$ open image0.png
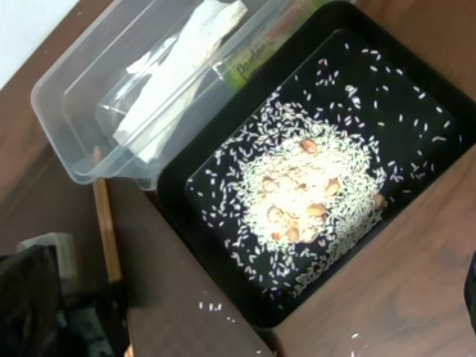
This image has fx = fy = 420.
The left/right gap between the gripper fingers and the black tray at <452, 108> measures 17 centimetres to the right.
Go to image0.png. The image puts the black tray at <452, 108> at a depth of 37 centimetres.
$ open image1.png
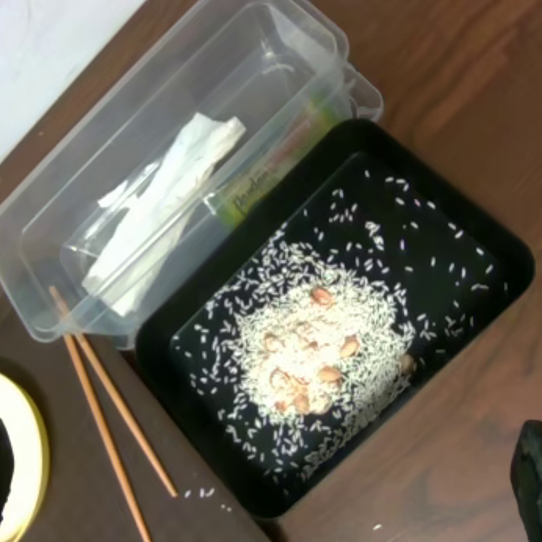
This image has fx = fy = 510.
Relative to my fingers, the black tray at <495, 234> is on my right.
